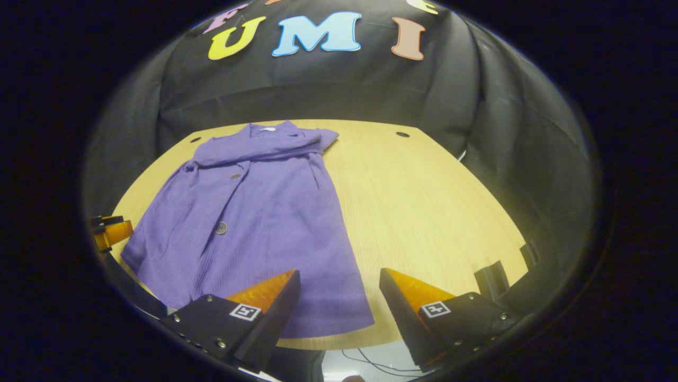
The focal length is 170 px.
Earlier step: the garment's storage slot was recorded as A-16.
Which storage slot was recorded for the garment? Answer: Slot A-16
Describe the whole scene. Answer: A purple buttoned garment is laid out on a light wooden table, with its upper part folded across. Black and orange gripper fingers reach in from the bottom of the view. Dark fabric hangs behind the table, with colourful letters on it at the top.
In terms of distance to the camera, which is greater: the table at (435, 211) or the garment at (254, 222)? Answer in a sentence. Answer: That's the table.
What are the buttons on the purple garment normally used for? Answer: They are used to fasten the garment closed.
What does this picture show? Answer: It shows a wide-angle view of a purple garment lying on a light wooden table in front of a gripper, with dark fabric and colourful letters behind.
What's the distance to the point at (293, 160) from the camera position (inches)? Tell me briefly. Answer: Looks like 14 inches.
